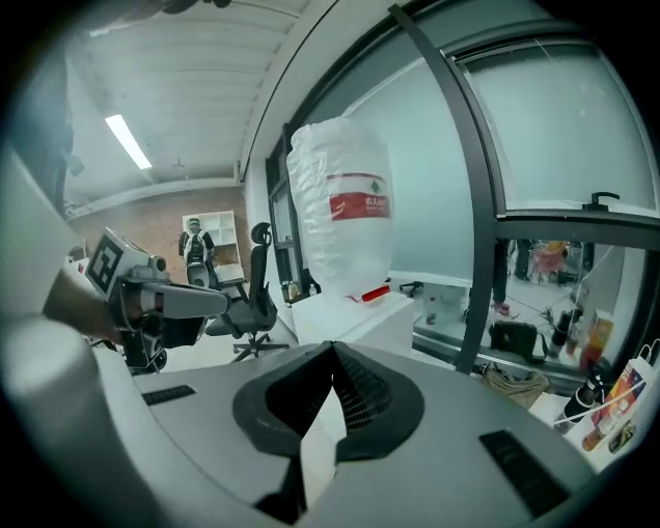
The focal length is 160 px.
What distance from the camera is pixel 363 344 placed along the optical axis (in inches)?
12.20

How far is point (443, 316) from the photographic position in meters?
0.881

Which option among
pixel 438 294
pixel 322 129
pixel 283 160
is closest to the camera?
pixel 322 129

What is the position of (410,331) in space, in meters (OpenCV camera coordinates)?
(0.255, 0.214, 0.440)

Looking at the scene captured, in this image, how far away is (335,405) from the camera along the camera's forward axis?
0.456 metres

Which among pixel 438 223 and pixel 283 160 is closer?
pixel 438 223

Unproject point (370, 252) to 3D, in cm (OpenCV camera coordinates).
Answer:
(9.4, -2.6, 35.1)

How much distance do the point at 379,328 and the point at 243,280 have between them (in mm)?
1586

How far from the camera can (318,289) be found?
1.692 metres

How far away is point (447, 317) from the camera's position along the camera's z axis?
860 millimetres

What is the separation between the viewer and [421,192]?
674 mm

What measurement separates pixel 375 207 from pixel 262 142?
8.512 feet

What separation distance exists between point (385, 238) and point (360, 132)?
25.5cm

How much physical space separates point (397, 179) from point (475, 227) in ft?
1.581

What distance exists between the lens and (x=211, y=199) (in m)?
2.742

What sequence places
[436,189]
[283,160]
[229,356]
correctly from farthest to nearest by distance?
[283,160] > [229,356] > [436,189]

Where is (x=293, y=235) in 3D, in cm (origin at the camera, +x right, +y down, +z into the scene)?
(-44.0, -33.5, 182.9)

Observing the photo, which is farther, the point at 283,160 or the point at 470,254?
the point at 283,160

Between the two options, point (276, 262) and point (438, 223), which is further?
point (276, 262)

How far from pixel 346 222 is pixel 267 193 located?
8.725 feet

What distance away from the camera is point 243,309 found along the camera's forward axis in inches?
51.82

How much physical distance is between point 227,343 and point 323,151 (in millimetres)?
2103

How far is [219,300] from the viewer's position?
0.544 ft
